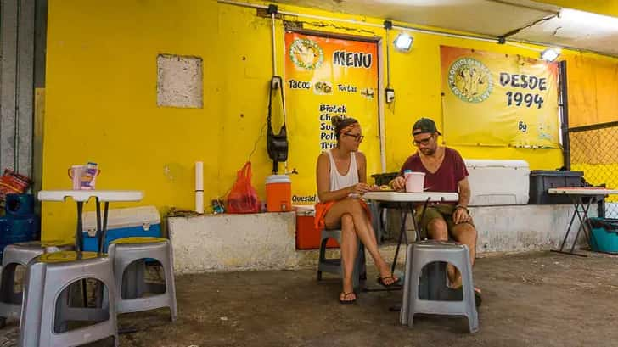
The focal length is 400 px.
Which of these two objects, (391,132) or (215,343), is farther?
(391,132)

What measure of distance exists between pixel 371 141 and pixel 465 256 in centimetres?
295

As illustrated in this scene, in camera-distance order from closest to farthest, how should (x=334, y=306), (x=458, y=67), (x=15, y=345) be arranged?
(x=15, y=345), (x=334, y=306), (x=458, y=67)

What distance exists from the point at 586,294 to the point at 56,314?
349cm

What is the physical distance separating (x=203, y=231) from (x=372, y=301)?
1819 millimetres

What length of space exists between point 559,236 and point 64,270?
18.4 feet

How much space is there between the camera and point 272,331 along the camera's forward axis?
2209mm

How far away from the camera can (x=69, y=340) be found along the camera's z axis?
1.74m

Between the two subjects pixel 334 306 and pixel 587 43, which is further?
pixel 587 43

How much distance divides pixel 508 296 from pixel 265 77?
3252mm

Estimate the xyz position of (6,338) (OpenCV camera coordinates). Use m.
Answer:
(-1.59, 0.87, 2.11)

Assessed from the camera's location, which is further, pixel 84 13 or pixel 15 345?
pixel 84 13

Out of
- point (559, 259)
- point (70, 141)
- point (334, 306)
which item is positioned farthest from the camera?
point (559, 259)

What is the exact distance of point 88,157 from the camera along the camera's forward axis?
3.87 m

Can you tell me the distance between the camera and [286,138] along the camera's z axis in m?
4.48

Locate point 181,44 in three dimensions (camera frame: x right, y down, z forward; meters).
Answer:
(-1.35, -1.36, 4.23)

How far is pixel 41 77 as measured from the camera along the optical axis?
419 cm

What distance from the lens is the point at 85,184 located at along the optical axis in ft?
7.32

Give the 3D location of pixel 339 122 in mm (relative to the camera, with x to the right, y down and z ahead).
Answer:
(240, -394, 3104)

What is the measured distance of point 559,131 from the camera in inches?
238

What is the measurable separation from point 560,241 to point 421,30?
131 inches

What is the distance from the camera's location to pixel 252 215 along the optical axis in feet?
13.1

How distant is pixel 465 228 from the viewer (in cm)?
269
